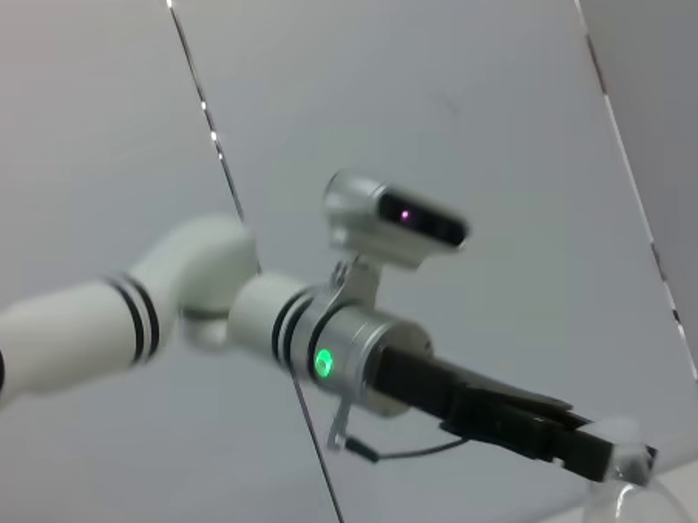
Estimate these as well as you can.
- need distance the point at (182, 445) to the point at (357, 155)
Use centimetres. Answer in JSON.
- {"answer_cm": 32.3}
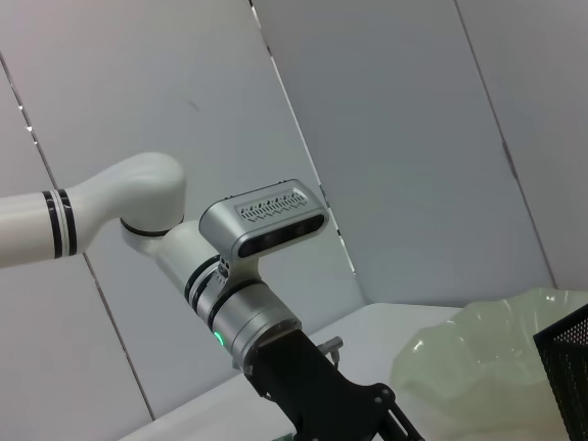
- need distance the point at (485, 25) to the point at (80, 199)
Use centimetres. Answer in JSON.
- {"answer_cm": 47.1}
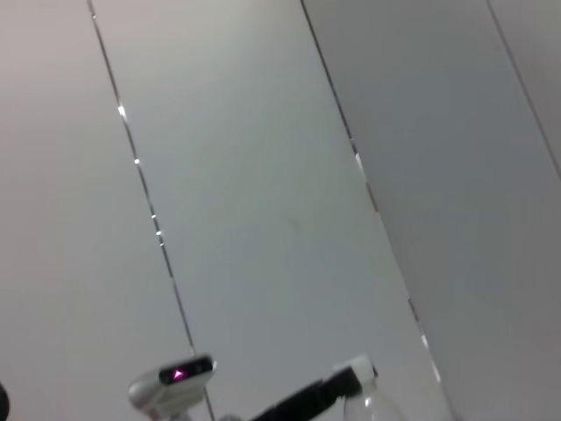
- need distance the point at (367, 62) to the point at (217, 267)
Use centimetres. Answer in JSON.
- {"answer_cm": 44.0}
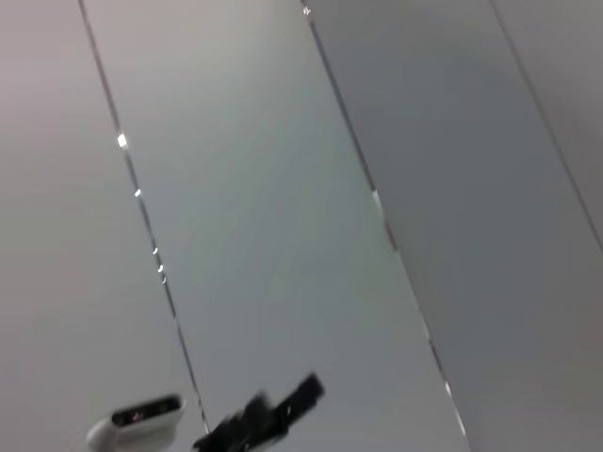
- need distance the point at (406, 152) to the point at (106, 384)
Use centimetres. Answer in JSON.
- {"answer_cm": 57.6}
